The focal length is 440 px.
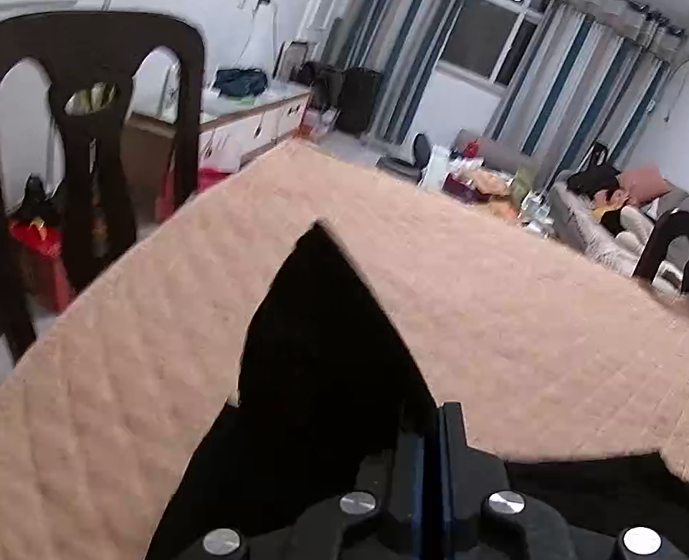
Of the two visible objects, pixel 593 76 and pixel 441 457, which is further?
pixel 593 76

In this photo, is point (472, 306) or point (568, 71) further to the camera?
point (568, 71)

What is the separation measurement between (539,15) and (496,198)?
2.96 meters

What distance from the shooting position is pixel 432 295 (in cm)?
42.4

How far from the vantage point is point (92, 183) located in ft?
1.63

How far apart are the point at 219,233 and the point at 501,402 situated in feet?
0.94

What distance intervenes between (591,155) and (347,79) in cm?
244.0

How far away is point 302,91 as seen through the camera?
284.7 cm

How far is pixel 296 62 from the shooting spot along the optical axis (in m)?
3.24

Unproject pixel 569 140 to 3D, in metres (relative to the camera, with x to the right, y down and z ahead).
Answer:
(2.169, -1.427, 3.794)

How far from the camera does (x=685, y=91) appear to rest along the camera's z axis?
2.94 meters

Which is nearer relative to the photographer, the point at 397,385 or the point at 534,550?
the point at 534,550

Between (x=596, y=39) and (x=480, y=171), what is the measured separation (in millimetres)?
2963

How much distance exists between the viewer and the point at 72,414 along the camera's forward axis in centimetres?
20.1

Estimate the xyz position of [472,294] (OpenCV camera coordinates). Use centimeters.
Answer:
(13.4, 1.5, 44.8)

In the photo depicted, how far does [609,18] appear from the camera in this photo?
3118mm

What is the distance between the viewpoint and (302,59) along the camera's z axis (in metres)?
3.33

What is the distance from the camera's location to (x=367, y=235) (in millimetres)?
492

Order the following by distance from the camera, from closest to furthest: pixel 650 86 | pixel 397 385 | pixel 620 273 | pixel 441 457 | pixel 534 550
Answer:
pixel 534 550 → pixel 441 457 → pixel 397 385 → pixel 620 273 → pixel 650 86

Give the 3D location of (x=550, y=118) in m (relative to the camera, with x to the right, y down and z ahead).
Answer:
(1.944, -1.617, 3.762)

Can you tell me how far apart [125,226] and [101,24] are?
0.28 metres

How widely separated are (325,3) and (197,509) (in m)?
3.98

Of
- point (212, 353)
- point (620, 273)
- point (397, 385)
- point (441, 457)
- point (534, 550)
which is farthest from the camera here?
point (620, 273)
